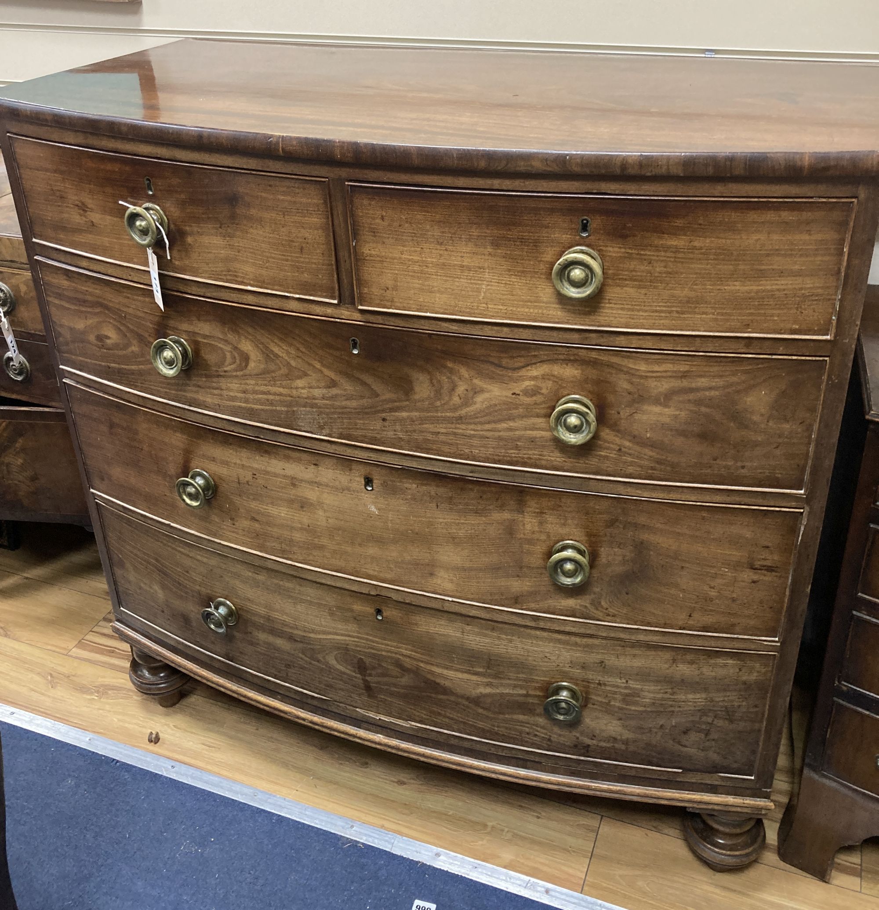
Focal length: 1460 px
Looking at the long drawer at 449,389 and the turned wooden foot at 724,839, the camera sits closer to the long drawer.
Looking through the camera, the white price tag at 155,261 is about 1.84m away.
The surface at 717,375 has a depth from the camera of 1.69m.
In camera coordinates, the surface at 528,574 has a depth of 1.89m.
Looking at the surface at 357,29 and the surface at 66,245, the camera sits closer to the surface at 66,245.
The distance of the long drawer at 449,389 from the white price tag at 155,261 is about 0.41m.
